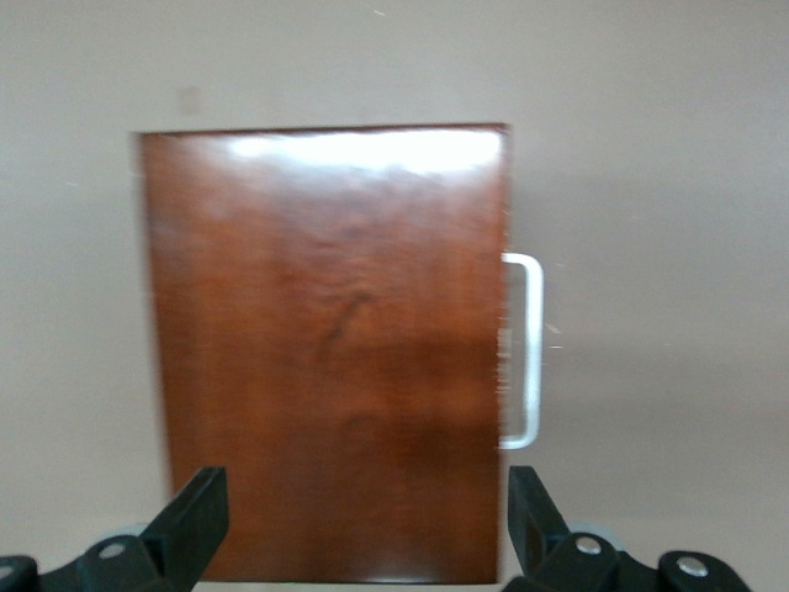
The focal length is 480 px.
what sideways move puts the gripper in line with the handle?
0.161 meters right

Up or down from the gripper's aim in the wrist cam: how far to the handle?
0.064 meters up

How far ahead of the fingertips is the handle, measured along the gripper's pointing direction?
Around 0.381 meters

